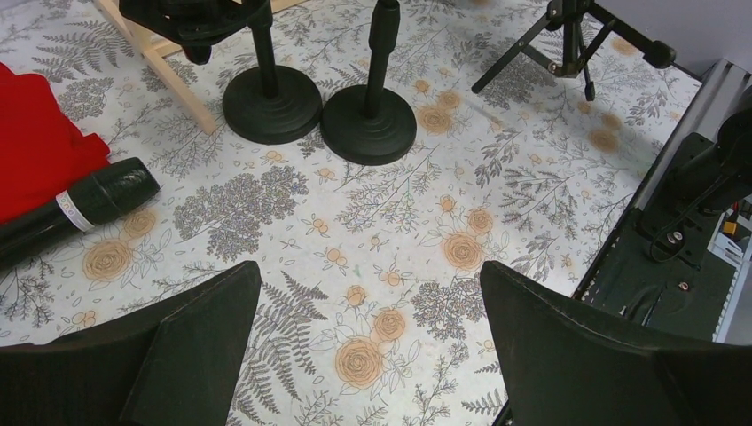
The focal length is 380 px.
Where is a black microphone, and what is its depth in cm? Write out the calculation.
Location: (108, 194)
Opposite edges: (63, 192), (81, 231)
Size in pixels = √((81 − 63)² + (231 − 192)²) = 43 px
True size ≈ 3.5 cm
Distance = focal length × true size / size in pixels = 380 × 3.5 / 43 = 30.9 cm
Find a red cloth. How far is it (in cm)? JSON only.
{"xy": [50, 155], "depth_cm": 32.9}
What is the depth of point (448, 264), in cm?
37.1
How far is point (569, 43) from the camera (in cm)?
37.1
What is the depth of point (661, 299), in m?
0.378
